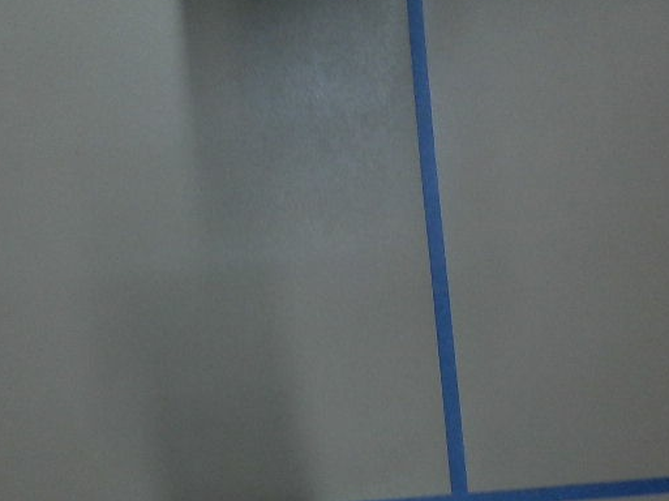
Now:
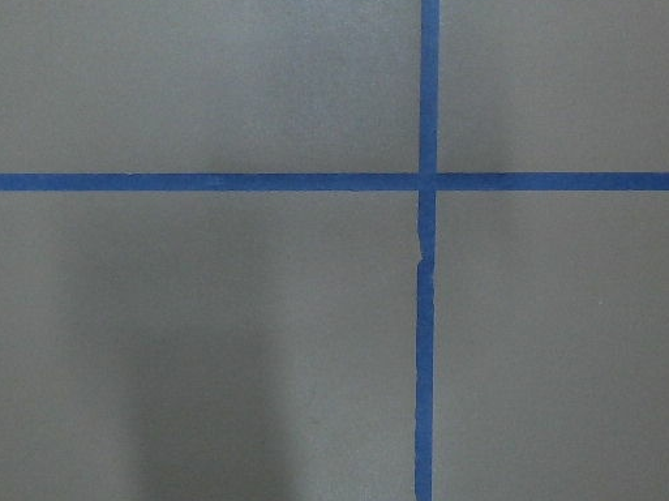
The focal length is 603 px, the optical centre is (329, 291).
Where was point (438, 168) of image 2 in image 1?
[469, 489]
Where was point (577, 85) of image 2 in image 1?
[587, 403]
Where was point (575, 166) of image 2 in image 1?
[596, 477]
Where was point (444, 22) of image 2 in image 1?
[459, 355]
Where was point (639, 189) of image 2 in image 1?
[659, 495]
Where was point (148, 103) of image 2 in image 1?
[196, 448]
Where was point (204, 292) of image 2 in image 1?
out of view
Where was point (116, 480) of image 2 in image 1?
out of view
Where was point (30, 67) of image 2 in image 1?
[87, 422]
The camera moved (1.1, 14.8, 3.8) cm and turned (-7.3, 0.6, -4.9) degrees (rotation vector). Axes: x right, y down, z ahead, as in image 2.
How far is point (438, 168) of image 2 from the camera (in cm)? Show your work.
Match in image 1: (469, 489)
Lens distortion: small
Without the rotation = (469, 489) rotated by (7.3, -0.6, 4.9) degrees = (444, 417)
Parallax in y = 417 - 168 = 249 px
Pixels from centre = 417 - 291 = 126 px
Depth = (focal length * move down - pixels from centre * move ahead) / parallax = (603 * 14.8 - 126 * 3.8) / 249 = (8924.4 - 478.8) / 249 = 8445.6 / 249 = 33.9 cm
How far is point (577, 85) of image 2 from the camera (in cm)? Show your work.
Match in image 1: (587, 403)
Lens distortion: small
Without the rotation = (587, 403) rotated by (7.3, -0.6, 4.9) degrees = (568, 345)
Parallax in y = 345 - 85 = 260 px
Pixels from centre = 345 - 291 = 54 px
Depth = (focal length * move down - pixels from centre * move ahead) / parallax = (603 * 14.8 - 54 * 3.8) / 260 = (8924.4 - 205.2) / 260 = 8719.2 / 260 = 33.5 cm
